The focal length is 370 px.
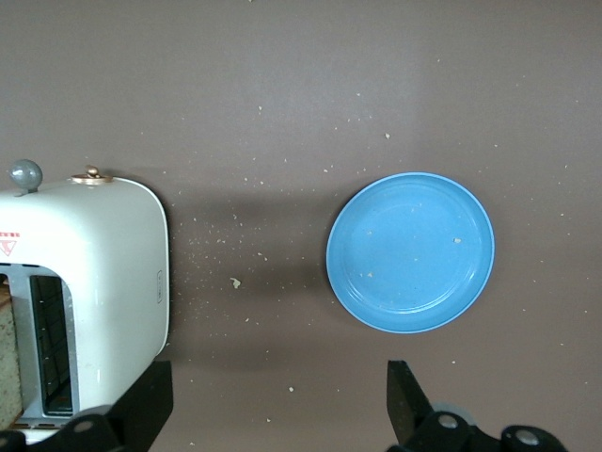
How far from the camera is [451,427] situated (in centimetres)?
10.0

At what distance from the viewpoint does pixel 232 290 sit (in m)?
0.46

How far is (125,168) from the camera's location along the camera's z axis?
42.2 cm

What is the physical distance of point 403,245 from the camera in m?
0.45

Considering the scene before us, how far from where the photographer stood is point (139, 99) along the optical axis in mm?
405

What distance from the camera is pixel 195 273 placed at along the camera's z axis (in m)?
0.45

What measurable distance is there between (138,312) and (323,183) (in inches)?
9.52

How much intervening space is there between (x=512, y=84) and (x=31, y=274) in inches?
20.08

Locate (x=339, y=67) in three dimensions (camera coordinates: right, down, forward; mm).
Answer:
(39, -180, 403)

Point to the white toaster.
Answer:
(85,283)

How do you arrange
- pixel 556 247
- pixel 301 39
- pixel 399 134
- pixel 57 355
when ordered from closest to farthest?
pixel 57 355 → pixel 301 39 → pixel 399 134 → pixel 556 247

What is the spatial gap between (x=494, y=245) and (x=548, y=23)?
0.823 feet

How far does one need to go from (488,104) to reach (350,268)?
0.815 ft

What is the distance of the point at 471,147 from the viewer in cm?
42.6

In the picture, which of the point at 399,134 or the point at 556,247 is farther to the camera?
the point at 556,247

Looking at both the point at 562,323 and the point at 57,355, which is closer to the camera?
the point at 57,355

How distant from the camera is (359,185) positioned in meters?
0.43

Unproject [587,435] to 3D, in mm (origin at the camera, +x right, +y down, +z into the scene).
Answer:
(406, 294, 520)
